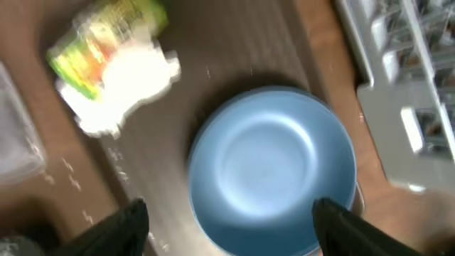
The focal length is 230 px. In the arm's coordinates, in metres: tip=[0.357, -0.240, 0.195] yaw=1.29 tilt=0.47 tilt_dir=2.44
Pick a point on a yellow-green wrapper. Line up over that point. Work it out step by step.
Yellow-green wrapper: pixel (106, 43)
Spot straight below the gripper: (197, 151)
Offset right in the picture ≈ -0.099 m
Offset up in the picture ≈ 0.121 m
Picture right, in the arm's axes = (cos(yaw), sin(yaw)) = (cos(1.29), sin(1.29)) = (0.277, 0.961)
Picture up, in the arm's axes = (-sin(yaw), cos(yaw)) = (-0.961, 0.277)
Move = offset right × picture right + offset up × picture up = -0.099 × (0.277, 0.961) + 0.121 × (-0.961, 0.277) = (-0.144, -0.062) m
Goal = tip + move = (0.357, -0.240) + (-0.144, -0.062) = (0.213, -0.302) m
Length of the move = √((-0.144)² + (-0.062)²) = 0.157 m
Lined up already (within 0.02 m)? 0.157 ≥ 0.02, so no
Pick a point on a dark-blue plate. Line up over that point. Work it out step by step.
Dark-blue plate: pixel (274, 167)
Spot straight below the gripper: (197, 151)
Offset right in the picture ≈ 0.104 m
Offset up in the picture ≈ -0.025 m
Picture right, in the arm's axes = (cos(yaw), sin(yaw)) = (cos(1.29), sin(1.29)) = (0.277, 0.961)
Picture up, in the arm's axes = (-sin(yaw), cos(yaw)) = (-0.961, 0.277)
Move = offset right × picture right + offset up × picture up = 0.104 × (0.277, 0.961) + (-0.025) × (-0.961, 0.277) = (0.053, 0.093) m
Goal = tip + move = (0.357, -0.240) + (0.053, 0.093) = (0.410, -0.147) m
Length of the move = √(0.053² + 0.093²) = 0.107 m
Lined up already (within 0.02 m)? 0.107 ≥ 0.02, so no
